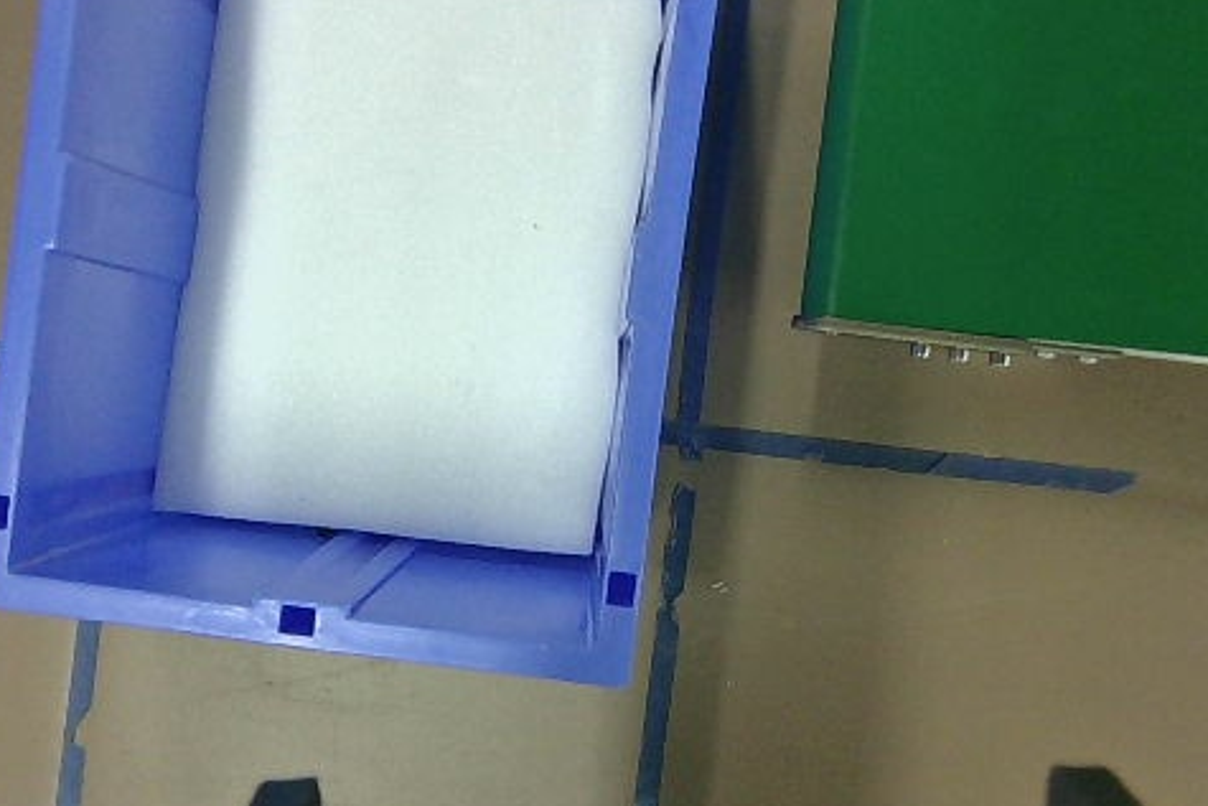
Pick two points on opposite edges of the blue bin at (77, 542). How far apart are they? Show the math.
Actual size ≈ 20.0 cm
Opposite edges: (27, 148), (686, 228)
Apparent size = √((686 − 27)² + (228 − 148)²) = 664 px
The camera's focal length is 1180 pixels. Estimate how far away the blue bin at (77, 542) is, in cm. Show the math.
Distance = focal length × actual size / apparent size = 1180 × 20.0 / 664 = 35.5 cm
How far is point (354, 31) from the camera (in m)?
0.457
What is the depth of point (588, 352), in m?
0.456
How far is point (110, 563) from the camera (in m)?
0.382
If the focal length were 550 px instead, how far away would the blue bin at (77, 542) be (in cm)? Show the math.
Distance = focal length × actual size / apparent size = 550 × 20.0 / 664 = 16.6 cm
